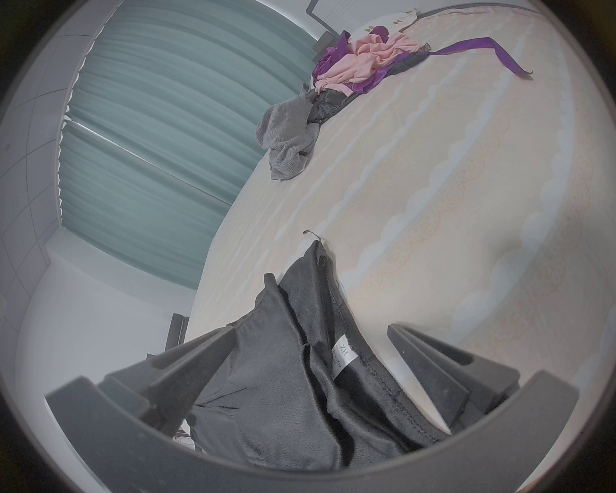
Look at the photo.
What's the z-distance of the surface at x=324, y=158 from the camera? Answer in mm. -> 265 millimetres
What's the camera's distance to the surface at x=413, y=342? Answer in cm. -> 6.2 centimetres
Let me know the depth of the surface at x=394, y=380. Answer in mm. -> 74 millimetres
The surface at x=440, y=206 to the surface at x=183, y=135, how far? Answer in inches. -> 72.7 inches
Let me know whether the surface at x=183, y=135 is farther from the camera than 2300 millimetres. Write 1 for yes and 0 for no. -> 0
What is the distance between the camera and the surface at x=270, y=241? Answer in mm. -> 293 millimetres
